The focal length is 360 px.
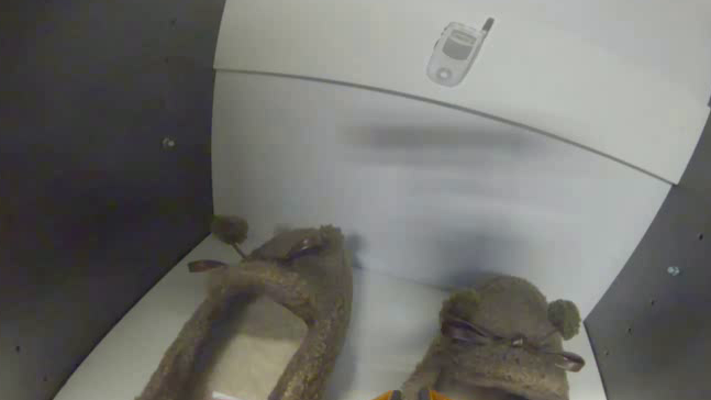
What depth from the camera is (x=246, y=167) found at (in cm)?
30.8

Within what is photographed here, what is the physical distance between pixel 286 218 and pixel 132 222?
141 millimetres

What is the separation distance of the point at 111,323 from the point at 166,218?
0.347 ft

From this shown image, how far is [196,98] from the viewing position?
0.860 ft

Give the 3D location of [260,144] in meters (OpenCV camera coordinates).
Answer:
(-0.080, -0.055, 0.293)

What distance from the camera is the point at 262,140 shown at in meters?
0.291

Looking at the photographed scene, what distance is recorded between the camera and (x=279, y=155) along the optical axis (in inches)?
11.56

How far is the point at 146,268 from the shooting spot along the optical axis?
0.250m

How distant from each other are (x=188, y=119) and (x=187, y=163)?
0.042 meters

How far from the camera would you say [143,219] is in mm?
239

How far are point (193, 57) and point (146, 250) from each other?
17.0 centimetres

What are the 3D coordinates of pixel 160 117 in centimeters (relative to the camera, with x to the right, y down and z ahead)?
(-14.3, -7.4, 23.0)

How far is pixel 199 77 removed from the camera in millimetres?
255

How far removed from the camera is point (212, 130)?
0.299m

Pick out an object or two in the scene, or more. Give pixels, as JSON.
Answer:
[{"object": "shoe cabinet", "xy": [54, 176]}, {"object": "white shelf", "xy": [389, 328]}]
